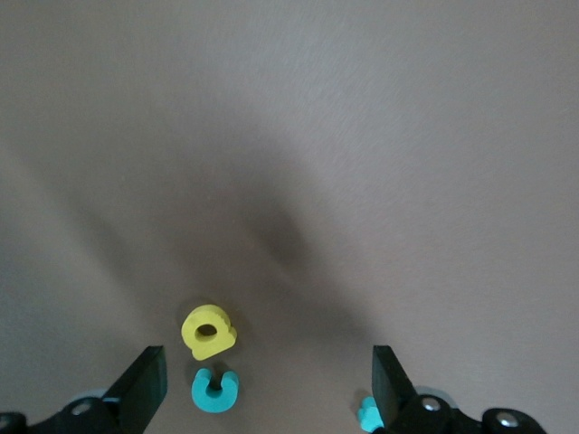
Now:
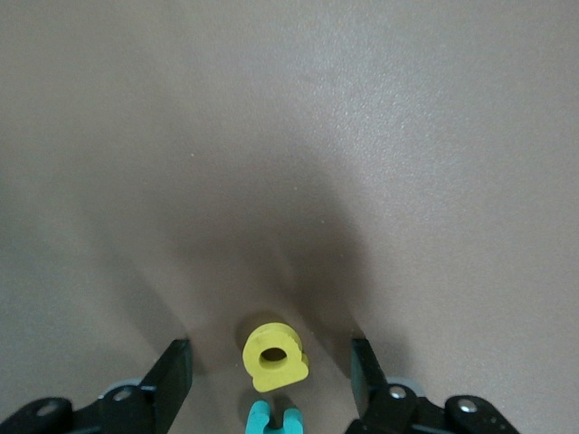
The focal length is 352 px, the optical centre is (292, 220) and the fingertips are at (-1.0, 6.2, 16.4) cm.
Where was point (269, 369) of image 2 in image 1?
[203, 341]
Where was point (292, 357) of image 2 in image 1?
[220, 330]
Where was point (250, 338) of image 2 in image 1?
[186, 318]
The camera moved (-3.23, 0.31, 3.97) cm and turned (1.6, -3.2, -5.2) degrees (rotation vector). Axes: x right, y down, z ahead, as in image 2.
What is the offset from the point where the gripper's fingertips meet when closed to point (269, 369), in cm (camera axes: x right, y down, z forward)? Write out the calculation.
In image 1: (203, 341)
Lens distortion: small
Corrected for the turn = (203, 341) rotated by (-1.6, 3.2, 5.2) degrees = (212, 343)
Parallax in x = 212 − 269 = -57 px
Pixels from centre = 212 − 292 = -80 px
Depth = (focal length × move right − pixels from centre × move ahead) / parallax = (352 × (-3.23) − (-80) × 3.97) / (-57) = (-1136.96 − (-317.6)) / (-57) = -819.36 / (-57) = 14.4 cm
Right of the camera = (x − centre x) × depth / focal length = (269 − 292) × 14.4 / 352 = -0.9 cm
Down from the camera = (y − centre y) × depth / focal length = (369 − 220) × 14.4 / 352 = 6.1 cm
Offset = (right, down, depth) − fingertips = (-0.9, 6.1, 14.4) − (-1.0, 6.2, 16.4) = (0.1, -0.1, -2.0) cm
Between the fingers? yes
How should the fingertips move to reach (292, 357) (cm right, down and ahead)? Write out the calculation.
In image 1: (220, 330)
Lens distortion: small
Corrected for the turn = (220, 330) rotated by (-1.6, 3.2, 5.2) degrees = (230, 334)
Parallax in x = 230 − 292 = -62 px
Pixels from centre = 230 − 292 = -62 px
Depth = (focal length × move right − pixels from centre × move ahead) / parallax = (352 × (-3.23) − (-62) × 3.97) / (-62) = (-1136.96 − (-246.14)) / (-62) = -890.82 / (-62) = 14.4 cm
Right of the camera = (x − centre x) × depth / focal length = (292 − 292) × 14.4 / 352 = 0.0 cm
Down from the camera = (y − centre y) × depth / focal length = (357 − 220) × 14.4 / 352 = 5.6 cm
Offset = (right, down, depth) − fingertips = (0.0, 5.6, 14.4) − (-1.0, 6.2, 16.4) = (1.0, -0.6, -2.0) cm
Between the fingers? yes
